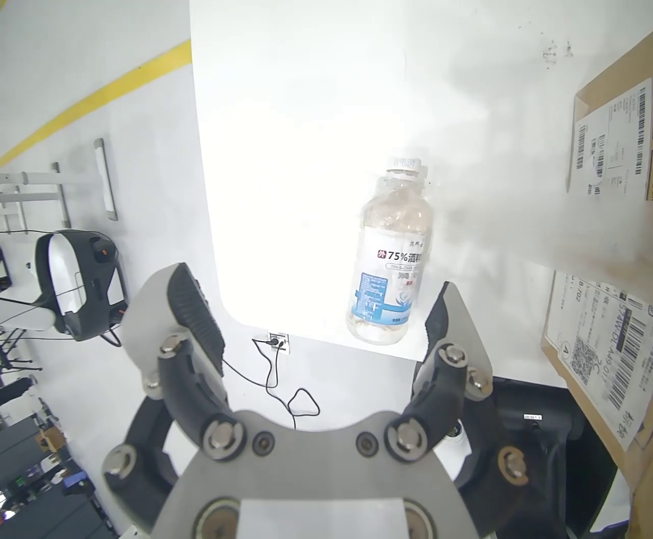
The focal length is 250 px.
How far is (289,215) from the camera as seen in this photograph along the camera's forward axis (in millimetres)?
314

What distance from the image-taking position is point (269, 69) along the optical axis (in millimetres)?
276

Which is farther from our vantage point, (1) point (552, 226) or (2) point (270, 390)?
(2) point (270, 390)

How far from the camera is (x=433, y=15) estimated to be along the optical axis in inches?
7.98

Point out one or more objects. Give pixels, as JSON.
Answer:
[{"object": "transparent disinfectant bottle", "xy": [389, 254]}]

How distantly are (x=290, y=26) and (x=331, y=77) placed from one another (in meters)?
0.078

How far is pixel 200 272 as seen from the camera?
1.274m

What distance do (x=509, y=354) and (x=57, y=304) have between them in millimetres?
2089

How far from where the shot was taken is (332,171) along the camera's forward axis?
27.9 cm

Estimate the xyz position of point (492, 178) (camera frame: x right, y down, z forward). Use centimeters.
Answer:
(16.2, -8.6, 22.1)

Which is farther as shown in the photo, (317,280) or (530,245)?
(317,280)

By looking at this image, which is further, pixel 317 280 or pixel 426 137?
pixel 317 280

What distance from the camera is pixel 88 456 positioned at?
2.962m

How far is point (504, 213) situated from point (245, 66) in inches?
13.23

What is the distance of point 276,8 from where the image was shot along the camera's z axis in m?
0.254

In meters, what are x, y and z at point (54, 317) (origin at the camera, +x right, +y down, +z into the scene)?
(-1.608, 0.284, 1.370)

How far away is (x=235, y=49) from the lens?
0.934 feet

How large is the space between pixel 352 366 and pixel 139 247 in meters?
1.408
